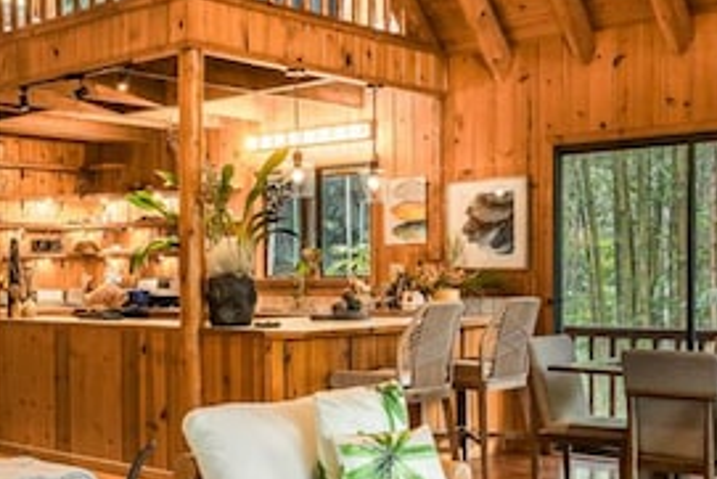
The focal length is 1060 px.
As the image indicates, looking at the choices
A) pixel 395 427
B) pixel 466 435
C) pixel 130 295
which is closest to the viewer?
pixel 395 427

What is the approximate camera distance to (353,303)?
652cm

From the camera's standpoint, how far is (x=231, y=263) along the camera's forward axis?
5802mm

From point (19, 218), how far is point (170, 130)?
1829 millimetres

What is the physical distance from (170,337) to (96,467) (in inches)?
40.3

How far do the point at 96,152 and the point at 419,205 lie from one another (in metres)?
4.18

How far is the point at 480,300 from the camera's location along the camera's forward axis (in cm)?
744

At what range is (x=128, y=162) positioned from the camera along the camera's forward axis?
1067cm

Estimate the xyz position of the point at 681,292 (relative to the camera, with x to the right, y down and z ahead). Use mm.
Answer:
(2059, 356, 7211)

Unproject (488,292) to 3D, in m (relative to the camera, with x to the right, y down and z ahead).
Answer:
(0.90, 0.39, 7.75)

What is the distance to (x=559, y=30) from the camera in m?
7.59

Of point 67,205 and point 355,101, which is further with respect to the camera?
point 67,205

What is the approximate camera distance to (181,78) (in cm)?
593

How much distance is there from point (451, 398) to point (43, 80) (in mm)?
3230

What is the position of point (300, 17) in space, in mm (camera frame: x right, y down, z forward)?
(-374, -1369, 6659)

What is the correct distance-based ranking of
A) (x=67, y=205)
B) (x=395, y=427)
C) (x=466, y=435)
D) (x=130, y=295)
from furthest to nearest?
(x=67, y=205)
(x=130, y=295)
(x=466, y=435)
(x=395, y=427)

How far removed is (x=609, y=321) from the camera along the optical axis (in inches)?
294

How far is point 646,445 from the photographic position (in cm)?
451

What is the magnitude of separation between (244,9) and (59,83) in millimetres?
1561

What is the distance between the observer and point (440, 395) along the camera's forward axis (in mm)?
5717

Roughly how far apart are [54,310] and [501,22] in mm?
4187

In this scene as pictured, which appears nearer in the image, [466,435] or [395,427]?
[395,427]

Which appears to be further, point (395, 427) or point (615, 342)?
point (615, 342)
